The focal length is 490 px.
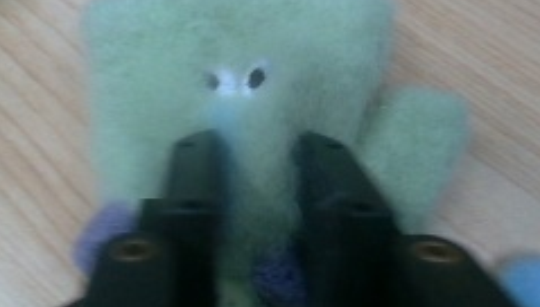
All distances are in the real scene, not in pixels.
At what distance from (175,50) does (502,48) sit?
0.307 ft

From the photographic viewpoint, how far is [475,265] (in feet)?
0.23

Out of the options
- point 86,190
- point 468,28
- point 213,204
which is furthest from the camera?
point 468,28

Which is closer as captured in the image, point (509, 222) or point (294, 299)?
point (294, 299)

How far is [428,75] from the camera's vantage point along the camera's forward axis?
0.14 metres

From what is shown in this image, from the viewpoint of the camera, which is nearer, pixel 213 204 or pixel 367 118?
pixel 213 204

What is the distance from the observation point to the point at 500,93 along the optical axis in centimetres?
13.4

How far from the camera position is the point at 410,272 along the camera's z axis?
67mm

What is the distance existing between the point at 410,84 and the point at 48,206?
0.10 meters

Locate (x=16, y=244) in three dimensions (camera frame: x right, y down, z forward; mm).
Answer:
(-60, 22, 109)

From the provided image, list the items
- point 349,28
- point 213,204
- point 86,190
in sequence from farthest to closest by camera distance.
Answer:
1. point 86,190
2. point 349,28
3. point 213,204

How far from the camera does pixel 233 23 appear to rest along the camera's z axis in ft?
0.30

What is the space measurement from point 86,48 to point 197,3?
2.3 cm

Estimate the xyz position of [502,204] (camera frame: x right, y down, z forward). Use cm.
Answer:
(5.4, 1.2, 12.3)

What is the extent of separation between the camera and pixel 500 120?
0.13 metres

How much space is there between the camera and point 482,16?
14.3cm

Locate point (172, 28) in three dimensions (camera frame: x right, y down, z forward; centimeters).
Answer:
(-1.8, -2.4, 9.1)

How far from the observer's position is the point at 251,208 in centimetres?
8.5

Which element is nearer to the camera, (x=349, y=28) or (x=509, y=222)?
(x=349, y=28)

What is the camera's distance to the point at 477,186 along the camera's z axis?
0.409ft

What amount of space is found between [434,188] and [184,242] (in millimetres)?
57

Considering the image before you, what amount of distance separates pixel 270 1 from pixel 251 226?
42mm

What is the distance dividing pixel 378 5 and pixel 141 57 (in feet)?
0.15
